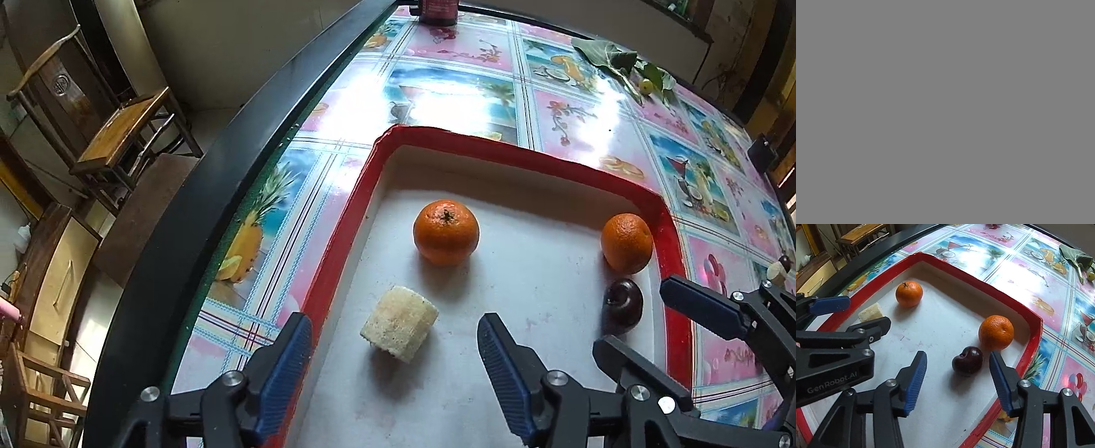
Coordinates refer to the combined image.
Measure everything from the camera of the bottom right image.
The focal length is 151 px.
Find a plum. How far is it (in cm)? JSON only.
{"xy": [967, 361], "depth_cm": 13.3}
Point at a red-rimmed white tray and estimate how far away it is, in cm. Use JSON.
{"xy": [1034, 337], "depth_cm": 15.0}
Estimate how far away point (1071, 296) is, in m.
0.220
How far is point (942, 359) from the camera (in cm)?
15.3
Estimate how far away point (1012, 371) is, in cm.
8.9
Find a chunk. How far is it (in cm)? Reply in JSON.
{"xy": [871, 312], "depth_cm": 15.3}
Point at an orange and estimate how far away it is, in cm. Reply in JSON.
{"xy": [996, 332], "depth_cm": 13.8}
